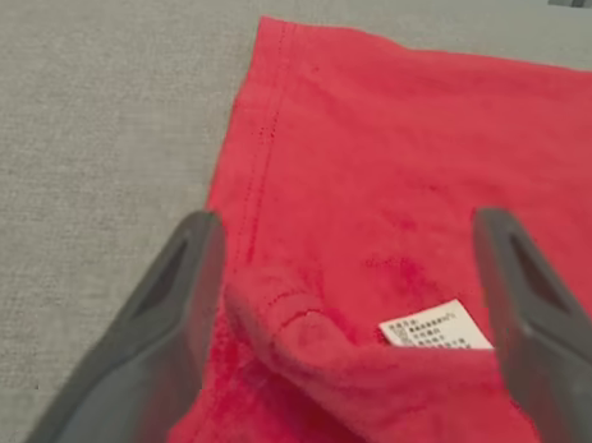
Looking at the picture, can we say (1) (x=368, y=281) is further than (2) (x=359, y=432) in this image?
Yes

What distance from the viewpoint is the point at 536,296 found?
0.08 metres

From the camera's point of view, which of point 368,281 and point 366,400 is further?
point 368,281

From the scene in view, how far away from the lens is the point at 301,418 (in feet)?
0.51

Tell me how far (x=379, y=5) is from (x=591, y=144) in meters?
0.16

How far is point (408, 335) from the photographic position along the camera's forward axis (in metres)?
0.17

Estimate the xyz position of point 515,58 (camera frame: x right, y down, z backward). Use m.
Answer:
(0.113, -0.084, -0.308)

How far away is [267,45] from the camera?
11.07 inches

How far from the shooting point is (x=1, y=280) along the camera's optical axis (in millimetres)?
192

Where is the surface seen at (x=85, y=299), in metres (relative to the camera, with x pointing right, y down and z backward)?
(-0.060, 0.022, -0.188)

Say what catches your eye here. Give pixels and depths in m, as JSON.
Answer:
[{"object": "folded hem", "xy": [367, 358], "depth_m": 0.147}]

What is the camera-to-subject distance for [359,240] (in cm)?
20.2

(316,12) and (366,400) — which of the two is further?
(316,12)

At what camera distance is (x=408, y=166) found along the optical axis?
230 millimetres

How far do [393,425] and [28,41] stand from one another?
247mm

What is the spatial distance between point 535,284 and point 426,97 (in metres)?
0.19

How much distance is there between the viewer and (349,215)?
0.692 ft
